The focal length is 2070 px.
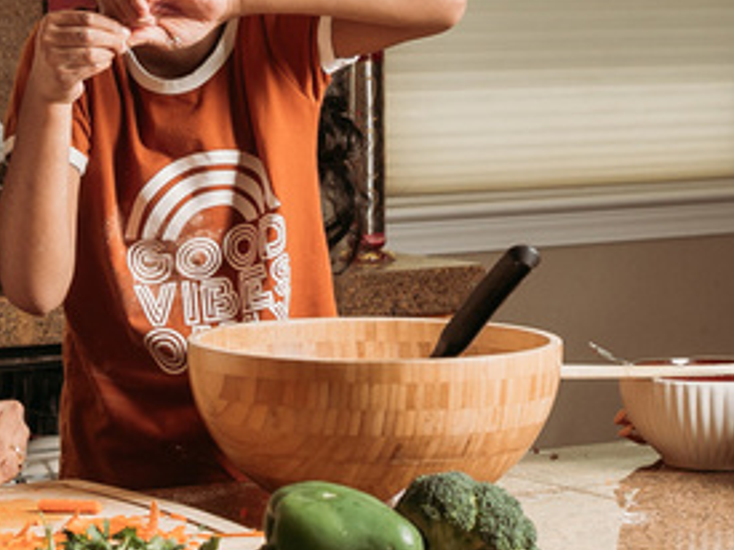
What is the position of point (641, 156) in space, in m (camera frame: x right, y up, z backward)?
(0.61, 0.26, -4.58)

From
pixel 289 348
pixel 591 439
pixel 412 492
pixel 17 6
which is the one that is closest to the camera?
pixel 412 492

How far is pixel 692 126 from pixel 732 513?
3153mm

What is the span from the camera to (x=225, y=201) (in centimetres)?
193

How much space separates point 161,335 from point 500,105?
256cm

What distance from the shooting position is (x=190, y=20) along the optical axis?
181 cm

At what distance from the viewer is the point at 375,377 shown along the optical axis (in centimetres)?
141

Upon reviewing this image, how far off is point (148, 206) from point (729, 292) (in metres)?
2.90

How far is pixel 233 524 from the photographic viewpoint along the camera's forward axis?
1.45m

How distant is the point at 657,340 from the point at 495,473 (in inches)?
122

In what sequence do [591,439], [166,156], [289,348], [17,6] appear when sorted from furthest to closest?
[591,439], [17,6], [166,156], [289,348]

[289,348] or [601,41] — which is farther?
[601,41]

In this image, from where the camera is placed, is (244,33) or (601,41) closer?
(244,33)

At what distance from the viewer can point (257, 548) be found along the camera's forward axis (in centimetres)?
133

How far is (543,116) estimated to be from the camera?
4420 millimetres

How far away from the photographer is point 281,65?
1.99 m

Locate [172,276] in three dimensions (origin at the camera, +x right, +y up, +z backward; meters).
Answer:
(-0.18, 0.00, -1.89)

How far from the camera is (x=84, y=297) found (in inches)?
76.1

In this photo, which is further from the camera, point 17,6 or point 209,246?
point 17,6

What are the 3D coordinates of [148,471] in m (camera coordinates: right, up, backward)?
(-0.20, -0.18, -1.87)

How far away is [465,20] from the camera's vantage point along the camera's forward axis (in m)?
4.26

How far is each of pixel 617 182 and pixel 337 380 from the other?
10.5 ft

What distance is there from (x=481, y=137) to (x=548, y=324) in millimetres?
417
